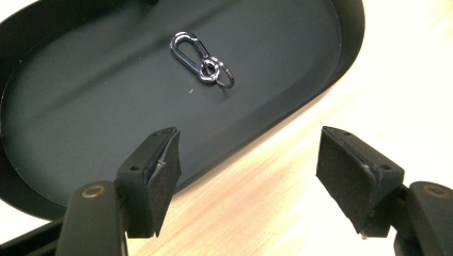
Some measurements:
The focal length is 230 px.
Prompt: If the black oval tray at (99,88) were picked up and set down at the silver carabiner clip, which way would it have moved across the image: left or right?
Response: Right

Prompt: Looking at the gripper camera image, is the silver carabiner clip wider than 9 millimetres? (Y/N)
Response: Y

